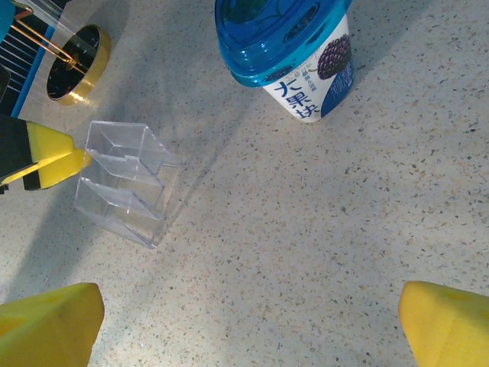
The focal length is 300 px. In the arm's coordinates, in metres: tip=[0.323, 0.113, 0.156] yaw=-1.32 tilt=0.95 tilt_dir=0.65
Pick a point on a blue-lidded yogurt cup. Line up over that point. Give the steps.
Blue-lidded yogurt cup: pixel (287, 47)
Where the gripper would land: (349, 302)
Offset right in the image ≈ 0.004 m
Offset up in the image ≈ 0.141 m
Image right, in the arm's axes = (cos(yaw), sin(yaw)) = (cos(-1.32), sin(-1.32)) = (0.248, -0.969)
Image up, in the arm's axes = (-sin(yaw), cos(yaw)) = (0.969, 0.248)
Move = offset right × image right + offset up × image up = 0.004 × (0.248, -0.969) + 0.141 × (0.969, 0.248) = (0.138, 0.031) m
New position = tip + move = (0.323, 0.113) + (0.138, 0.031) = (0.461, 0.144) m
Distance to move = √(0.138² + 0.031²) = 0.141 m
Lined up already (within 0.02 m)? 0.141 ≥ 0.02, so no
